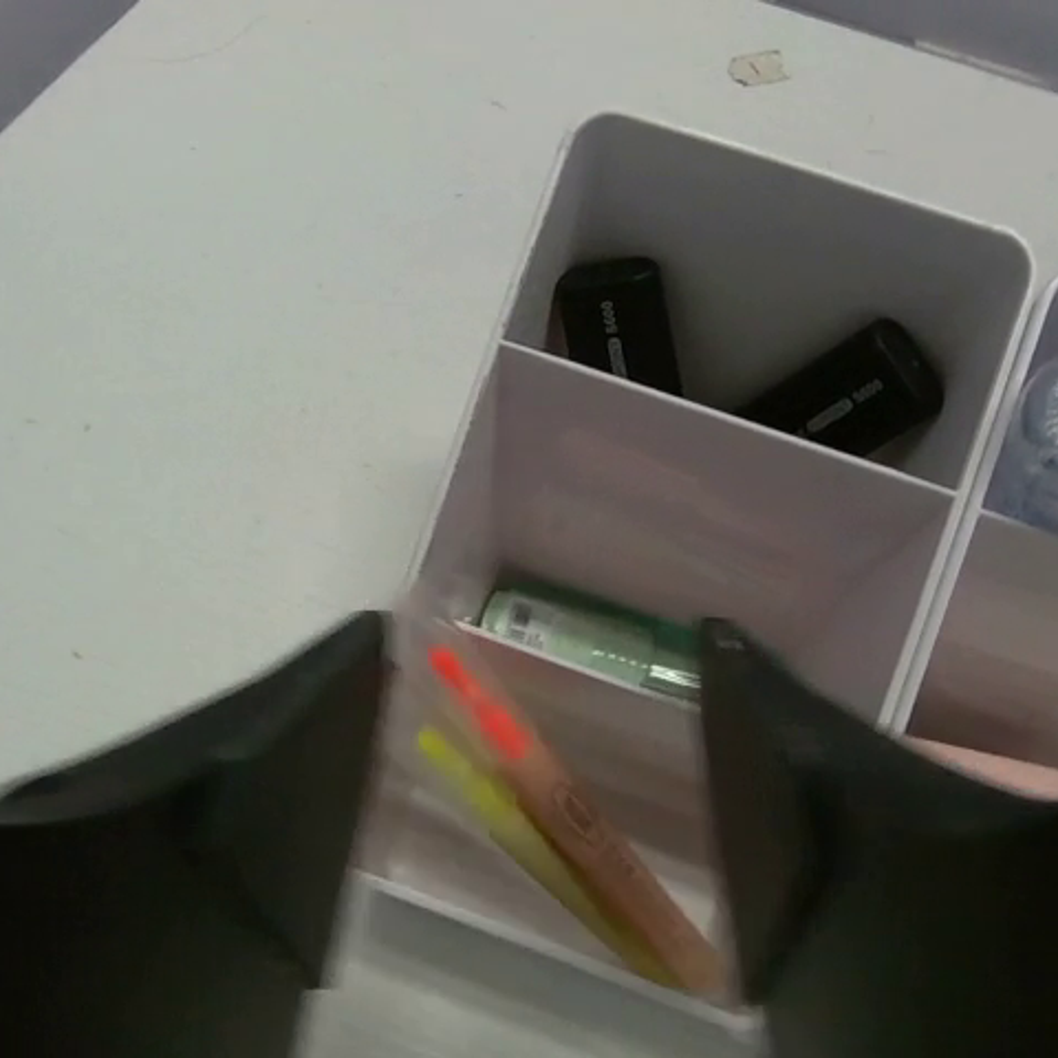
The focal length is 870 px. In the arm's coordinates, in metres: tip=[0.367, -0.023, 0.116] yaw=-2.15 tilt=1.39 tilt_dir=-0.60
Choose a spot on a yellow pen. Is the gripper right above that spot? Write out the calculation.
Yellow pen: pixel (481, 792)
Where the gripper would land: (529, 678)
Gap right in the picture ≈ -0.008 m
Gap up in the picture ≈ -0.017 m
Picture right, in the arm's axes = (cos(yaw), sin(yaw)) = (cos(-2.15), sin(-2.15)) = (-0.547, -0.837)
Picture up, in the arm's axes = (-sin(yaw), cos(yaw)) = (0.837, -0.547)
Move = gap right × picture right + gap up × picture up = -0.008 × (-0.547, -0.837) + (-0.017) × (0.837, -0.547) = (-0.010, 0.016) m
Goal = tip + move = (0.367, -0.023) + (-0.010, 0.016) = (0.357, -0.007) m
Length of the move = √((-0.010)² + 0.016²) = 0.019 m
Lined up (within 0.02 m)? 0.019 < 0.02, so yes
